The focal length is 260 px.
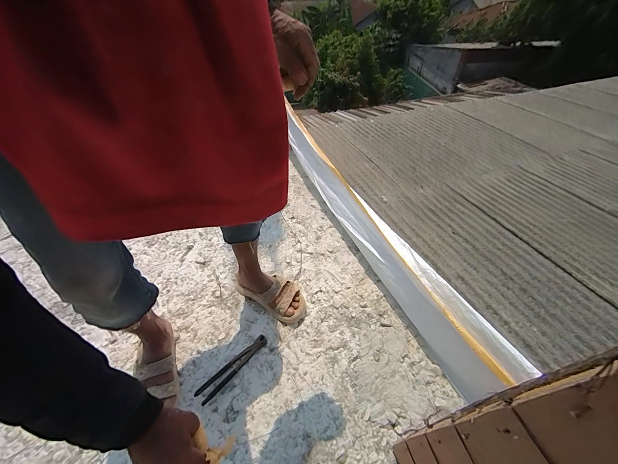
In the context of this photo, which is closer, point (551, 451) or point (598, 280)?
point (551, 451)

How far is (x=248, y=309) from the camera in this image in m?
0.852

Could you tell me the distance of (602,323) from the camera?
1451mm

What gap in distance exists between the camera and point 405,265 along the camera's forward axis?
79.8 cm

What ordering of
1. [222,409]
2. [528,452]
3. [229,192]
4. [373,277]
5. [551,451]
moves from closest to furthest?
[229,192] < [551,451] < [528,452] < [222,409] < [373,277]

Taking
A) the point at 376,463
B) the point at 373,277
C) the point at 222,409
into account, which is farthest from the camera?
the point at 373,277

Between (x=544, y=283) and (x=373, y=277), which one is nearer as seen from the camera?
(x=373, y=277)

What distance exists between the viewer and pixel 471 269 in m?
1.679

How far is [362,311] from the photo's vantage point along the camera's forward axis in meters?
0.861

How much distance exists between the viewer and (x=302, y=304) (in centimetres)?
84.3

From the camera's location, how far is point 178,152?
0.422 ft

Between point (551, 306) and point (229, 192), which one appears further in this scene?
point (551, 306)

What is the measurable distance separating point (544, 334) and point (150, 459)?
5.855 ft

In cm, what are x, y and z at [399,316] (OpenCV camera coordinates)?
(29.5, 27.6, 86.1)

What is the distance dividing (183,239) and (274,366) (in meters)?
0.633

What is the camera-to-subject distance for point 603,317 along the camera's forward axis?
1476 millimetres

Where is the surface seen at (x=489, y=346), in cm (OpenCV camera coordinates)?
(42.5, 26.9, 61.8)

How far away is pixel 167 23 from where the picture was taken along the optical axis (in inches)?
3.80

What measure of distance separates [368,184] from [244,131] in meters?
2.345

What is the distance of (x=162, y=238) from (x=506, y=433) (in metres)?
1.143

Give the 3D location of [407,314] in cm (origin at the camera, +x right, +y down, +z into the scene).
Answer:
(31.0, 25.8, 82.7)

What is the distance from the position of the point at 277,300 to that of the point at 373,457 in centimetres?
45.5

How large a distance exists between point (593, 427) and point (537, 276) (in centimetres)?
193.2
